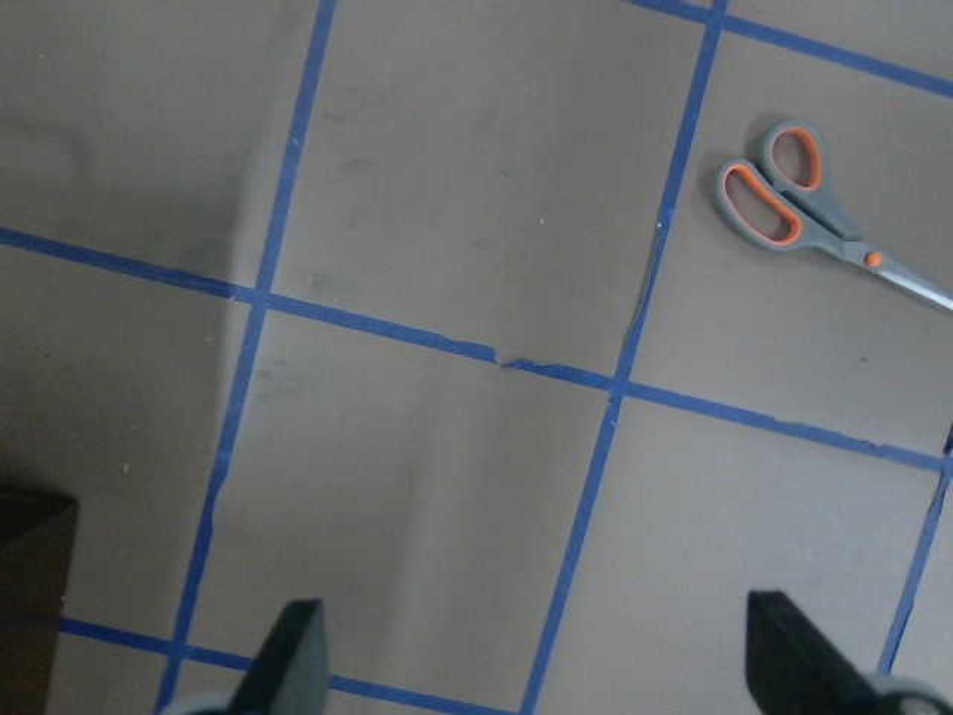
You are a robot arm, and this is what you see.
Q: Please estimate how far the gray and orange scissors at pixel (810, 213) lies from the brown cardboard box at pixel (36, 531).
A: Approx. 50.8 cm.
